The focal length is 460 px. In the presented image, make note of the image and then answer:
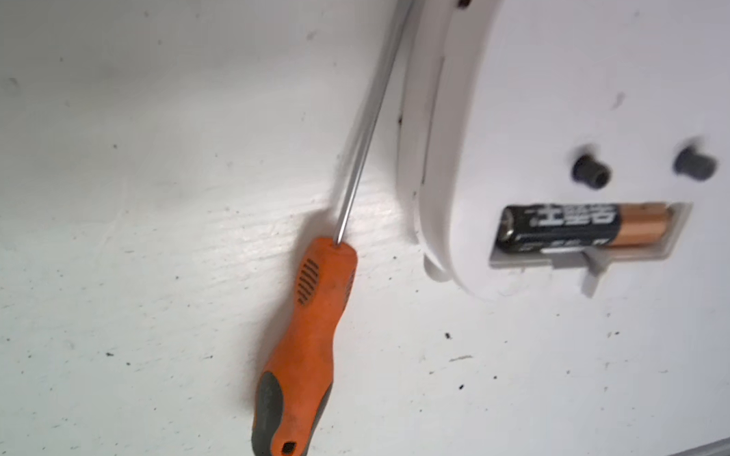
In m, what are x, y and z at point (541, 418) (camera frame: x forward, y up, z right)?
(0.223, -0.089, 0.087)

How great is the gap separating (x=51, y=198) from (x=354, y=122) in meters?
0.087

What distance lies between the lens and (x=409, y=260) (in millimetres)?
163

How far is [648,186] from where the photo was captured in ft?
0.402

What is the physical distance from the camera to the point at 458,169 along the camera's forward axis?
109mm

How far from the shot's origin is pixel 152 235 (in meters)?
0.136

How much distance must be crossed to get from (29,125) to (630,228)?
0.160 meters

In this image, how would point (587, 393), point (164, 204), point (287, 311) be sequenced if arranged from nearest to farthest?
point (164, 204), point (287, 311), point (587, 393)

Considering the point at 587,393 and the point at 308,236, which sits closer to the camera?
the point at 308,236

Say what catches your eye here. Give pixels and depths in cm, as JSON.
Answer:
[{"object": "battery", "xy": [586, 224], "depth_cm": 12.4}]

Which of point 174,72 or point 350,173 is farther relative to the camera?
point 350,173

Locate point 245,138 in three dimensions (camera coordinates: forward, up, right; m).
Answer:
(0.131, 0.023, -0.034)

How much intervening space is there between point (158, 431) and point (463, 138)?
0.499 feet

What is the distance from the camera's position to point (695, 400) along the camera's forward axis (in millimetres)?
249

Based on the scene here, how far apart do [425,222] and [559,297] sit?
9.4 centimetres

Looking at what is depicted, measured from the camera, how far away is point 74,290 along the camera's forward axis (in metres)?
0.138

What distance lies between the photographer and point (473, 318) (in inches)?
7.19

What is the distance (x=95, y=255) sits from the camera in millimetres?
135
